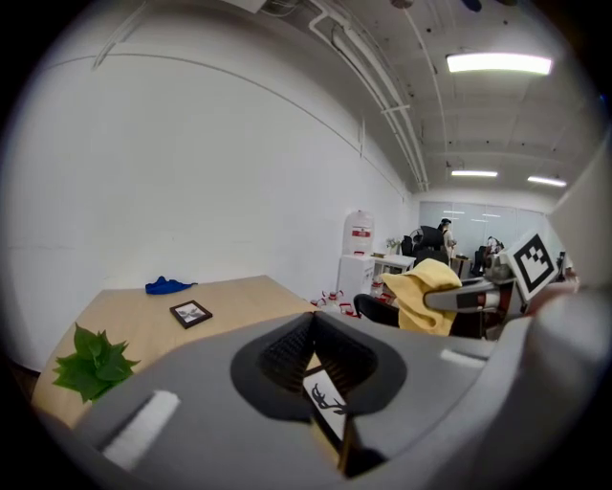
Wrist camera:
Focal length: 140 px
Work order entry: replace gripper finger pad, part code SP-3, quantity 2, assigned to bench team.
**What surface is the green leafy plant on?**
A light wooden table

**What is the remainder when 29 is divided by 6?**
The remainder is 5.

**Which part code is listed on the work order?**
SP-3

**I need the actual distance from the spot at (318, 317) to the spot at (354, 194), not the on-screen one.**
Around 1.73 metres, point to point.

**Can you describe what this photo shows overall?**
A wide fisheye view shows a gripper close to the camera, with a light wooden table holding a few items beside a white wall. Another gripper on the right holds a piece of fabric. Farther back is an office area with desks, chairs and a person.

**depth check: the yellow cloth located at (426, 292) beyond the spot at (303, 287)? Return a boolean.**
false

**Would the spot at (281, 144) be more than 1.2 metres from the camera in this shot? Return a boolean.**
false

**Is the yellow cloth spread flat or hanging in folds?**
It is hanging in loose folds from the gripper on the right.

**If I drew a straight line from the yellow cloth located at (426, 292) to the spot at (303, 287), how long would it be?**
That's roughly 1.11 metres.

